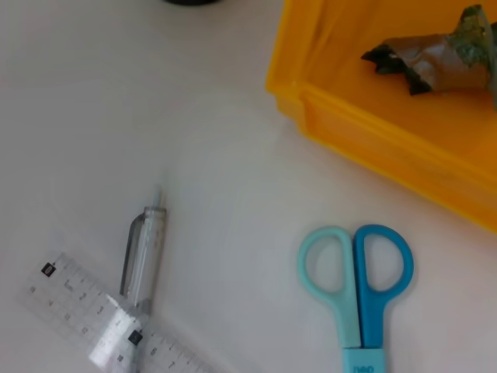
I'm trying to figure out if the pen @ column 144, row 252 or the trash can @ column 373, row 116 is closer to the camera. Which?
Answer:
the trash can
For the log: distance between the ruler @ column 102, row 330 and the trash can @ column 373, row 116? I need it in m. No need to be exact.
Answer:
~0.15 metres
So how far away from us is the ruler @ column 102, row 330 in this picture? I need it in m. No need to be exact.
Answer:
~0.22 metres
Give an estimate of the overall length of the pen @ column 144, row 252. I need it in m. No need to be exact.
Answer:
~0.05 metres
